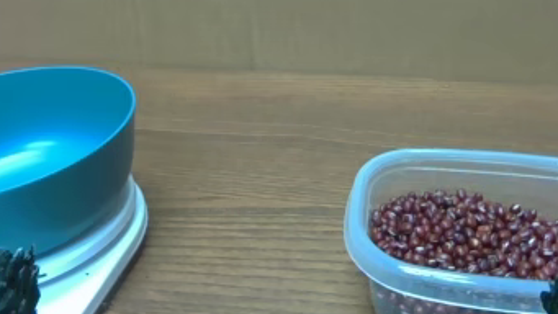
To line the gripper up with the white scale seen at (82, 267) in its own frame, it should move 5.2 inches left and 6.5 inches down.
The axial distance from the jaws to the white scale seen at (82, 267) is 6.9 inches.
